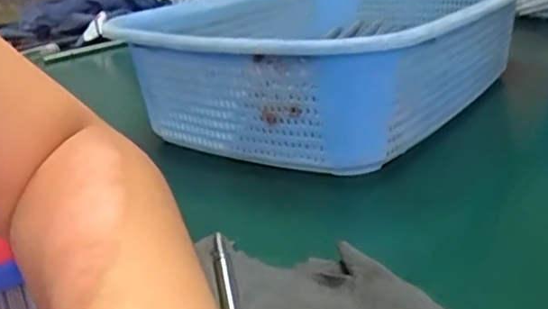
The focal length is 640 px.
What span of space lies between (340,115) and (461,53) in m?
0.118

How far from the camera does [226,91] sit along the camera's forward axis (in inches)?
15.56

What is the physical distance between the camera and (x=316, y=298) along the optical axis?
26.8cm

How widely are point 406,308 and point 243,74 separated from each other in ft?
0.611

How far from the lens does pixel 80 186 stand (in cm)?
25.9

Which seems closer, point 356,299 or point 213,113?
point 356,299

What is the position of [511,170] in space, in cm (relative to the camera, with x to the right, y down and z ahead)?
(22.4, 1.5, 59.5)

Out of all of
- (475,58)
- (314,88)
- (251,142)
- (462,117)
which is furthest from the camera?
(462,117)

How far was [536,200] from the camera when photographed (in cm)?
58.0

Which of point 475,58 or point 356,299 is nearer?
point 356,299

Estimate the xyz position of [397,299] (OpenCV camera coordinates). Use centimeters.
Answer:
(4.8, 5.6, 24.6)

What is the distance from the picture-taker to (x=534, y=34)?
72.3cm

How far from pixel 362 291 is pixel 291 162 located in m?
0.152

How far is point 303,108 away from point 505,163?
306 millimetres

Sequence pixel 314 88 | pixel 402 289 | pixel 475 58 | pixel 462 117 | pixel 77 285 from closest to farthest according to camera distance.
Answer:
pixel 77 285, pixel 402 289, pixel 314 88, pixel 475 58, pixel 462 117

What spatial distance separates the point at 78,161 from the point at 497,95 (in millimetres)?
414

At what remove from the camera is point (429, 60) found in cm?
38.9

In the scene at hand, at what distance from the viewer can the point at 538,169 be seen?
0.581 metres

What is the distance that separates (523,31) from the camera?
727 mm

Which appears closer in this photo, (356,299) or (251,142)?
(356,299)

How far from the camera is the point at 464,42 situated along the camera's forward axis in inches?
16.47

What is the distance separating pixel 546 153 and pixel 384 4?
0.204 metres

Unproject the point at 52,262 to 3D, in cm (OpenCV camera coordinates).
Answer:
(-7.9, 3.9, 23.1)
